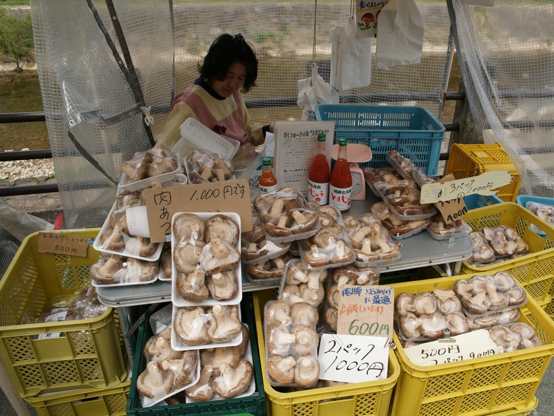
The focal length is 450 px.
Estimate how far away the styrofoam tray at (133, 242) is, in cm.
139.0
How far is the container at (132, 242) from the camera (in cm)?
139.0
